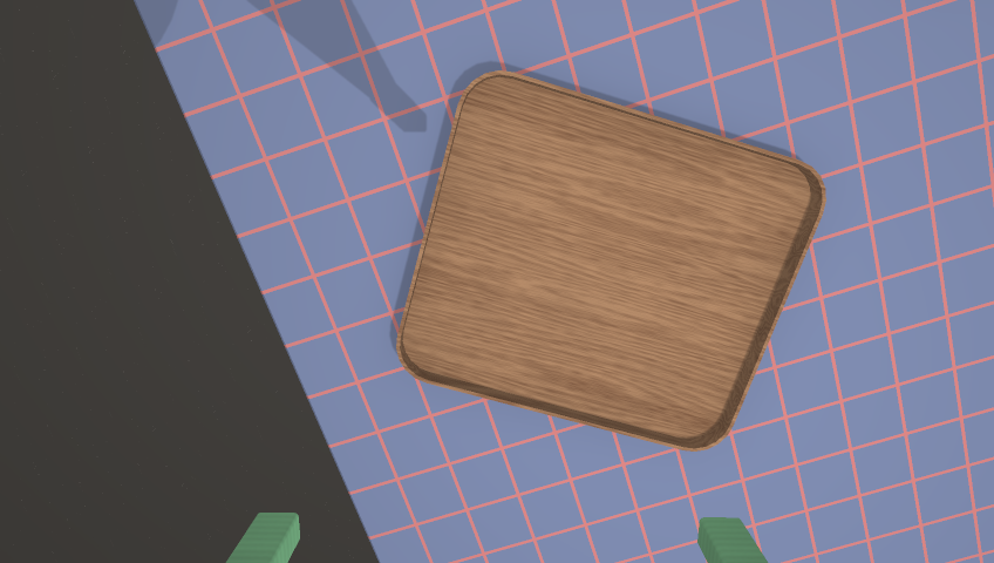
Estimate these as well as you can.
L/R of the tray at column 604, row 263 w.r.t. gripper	right
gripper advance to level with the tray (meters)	0.270
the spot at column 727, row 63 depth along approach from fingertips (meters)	0.272
